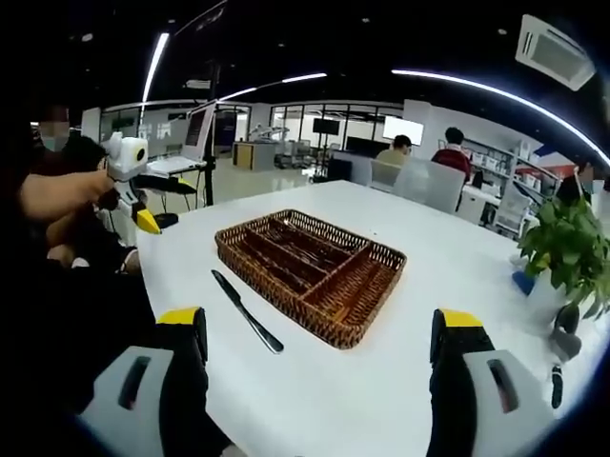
Looking through the camera, the knife at <246, 311> is about 28.9 cm away.
Looking through the camera, the spot at pixel <250, 155> is about 461.6 cm away.
Looking through the camera, the white table at <457, 271> is about 43.9 cm away.
Looking through the camera, the spot at pixel <443, 125> is about 369.7 cm away.
